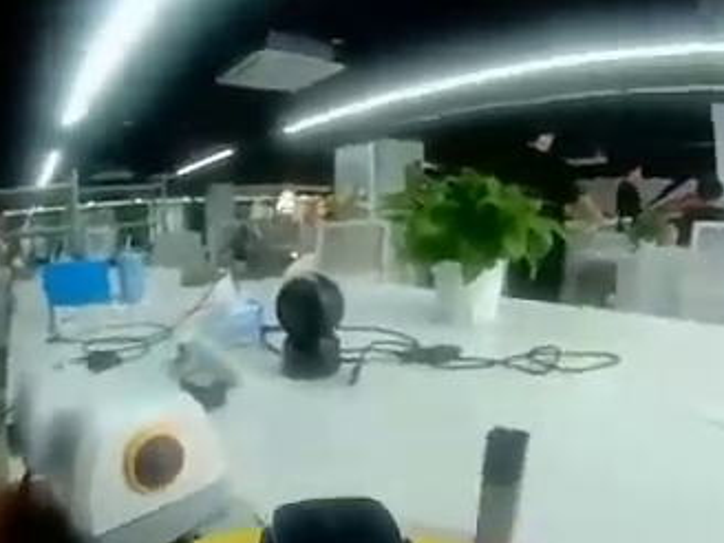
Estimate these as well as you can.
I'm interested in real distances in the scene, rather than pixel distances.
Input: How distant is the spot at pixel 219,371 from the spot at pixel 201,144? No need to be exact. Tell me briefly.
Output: My estimate is 5.3 m.
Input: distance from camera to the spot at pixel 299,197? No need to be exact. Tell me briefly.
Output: I'd estimate 5.6 m.
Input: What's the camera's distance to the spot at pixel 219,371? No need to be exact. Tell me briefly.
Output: 0.6 m, roughly.
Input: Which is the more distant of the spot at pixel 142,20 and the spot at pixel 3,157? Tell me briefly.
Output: The farther one is the spot at pixel 3,157.
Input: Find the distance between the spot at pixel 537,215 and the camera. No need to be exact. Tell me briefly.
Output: That's 0.9 m.
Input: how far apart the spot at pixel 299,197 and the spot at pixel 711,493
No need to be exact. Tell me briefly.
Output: roughly 5.5 m
